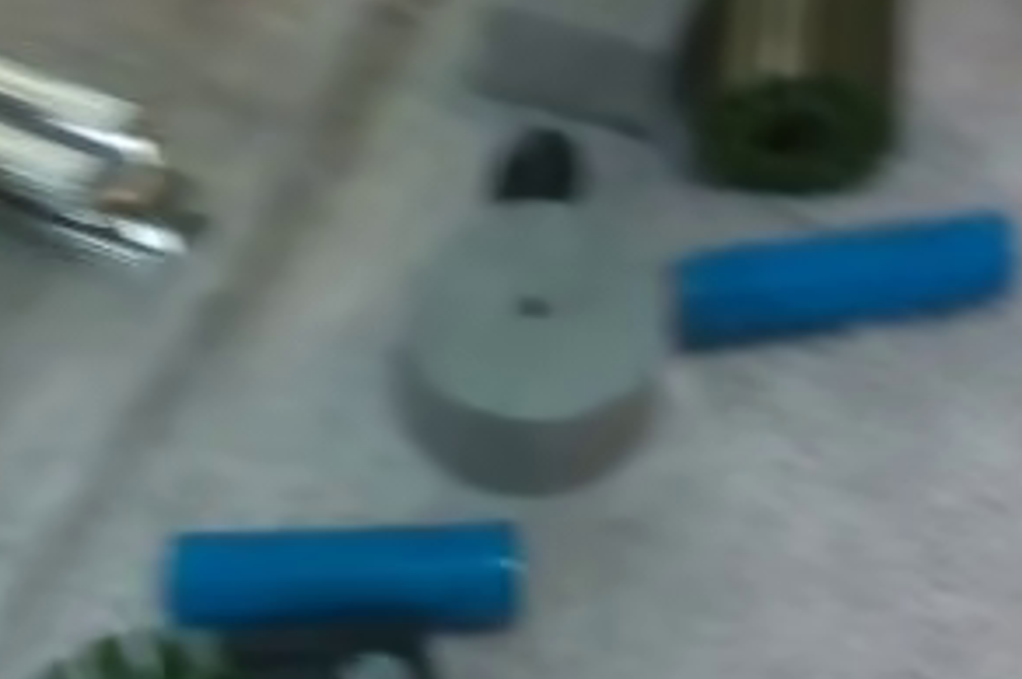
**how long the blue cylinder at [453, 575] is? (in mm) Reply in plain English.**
The longest visible dimension of the blue cylinder at [453, 575] is 63 mm.

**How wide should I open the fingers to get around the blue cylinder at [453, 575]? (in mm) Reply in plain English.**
The blue cylinder at [453, 575] measures 16 mm across.

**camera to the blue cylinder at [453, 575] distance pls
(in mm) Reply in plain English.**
The depth at the blue cylinder at [453, 575] is 381 mm.

